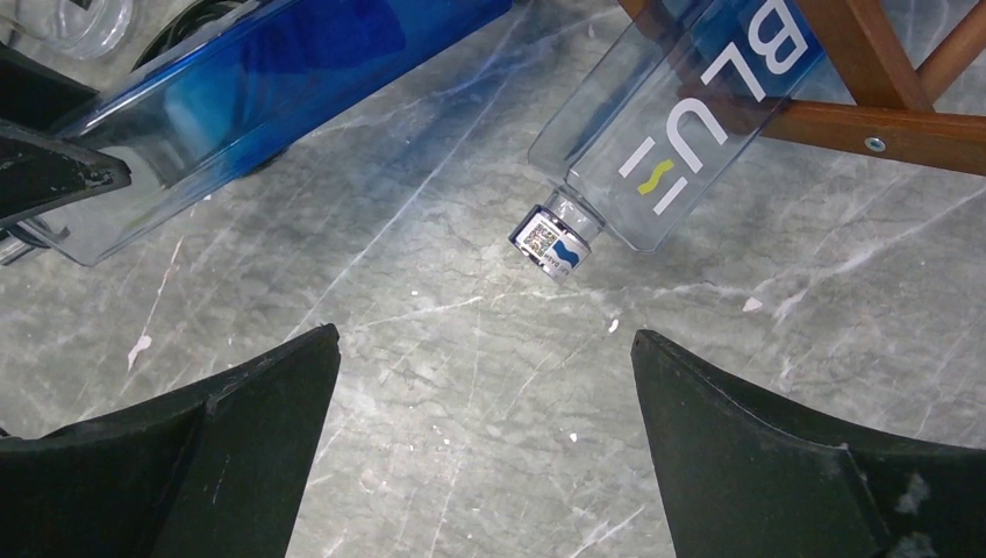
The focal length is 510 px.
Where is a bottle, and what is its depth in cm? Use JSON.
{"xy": [707, 63], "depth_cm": 19.5}
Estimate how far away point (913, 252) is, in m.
0.253
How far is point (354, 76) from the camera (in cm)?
26.2
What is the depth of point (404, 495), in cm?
31.6
